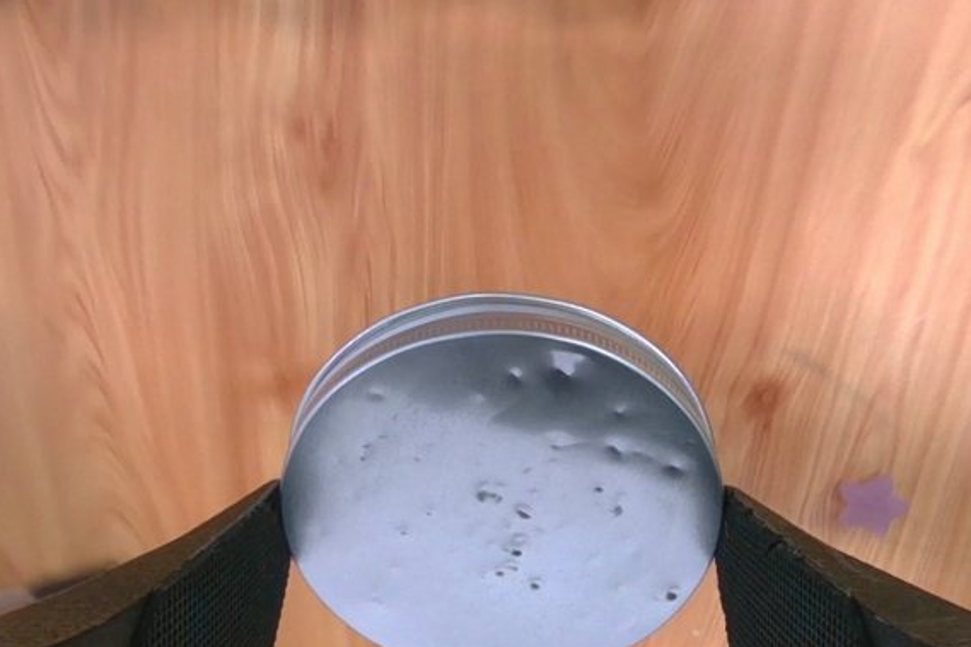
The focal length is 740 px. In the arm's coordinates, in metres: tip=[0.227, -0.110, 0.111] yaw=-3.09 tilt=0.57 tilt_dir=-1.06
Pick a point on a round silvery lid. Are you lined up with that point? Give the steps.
Round silvery lid: pixel (500, 480)
Where the gripper would land: (504, 505)
Gap right in the picture ≈ 0.003 m
Gap up in the picture ≈ 0.012 m
Picture right, in the arm's axes = (cos(yaw), sin(yaw)) = (cos(-3.09), sin(-3.09)) = (-0.999, -0.052)
Picture up, in the arm's axes = (-sin(yaw), cos(yaw)) = (0.052, -0.999)
Move = gap right × picture right + gap up × picture up = 0.003 × (-0.999, -0.052) + 0.012 × (0.052, -0.999) = (-0.002, -0.012) m
Goal = tip + move = (0.227, -0.110) + (-0.002, -0.012) = (0.225, -0.122) m
Length of the move = √((-0.002)² + (-0.012)²) = 0.012 m
Lined up (within 0.02 m)? 0.012 < 0.02, so yes
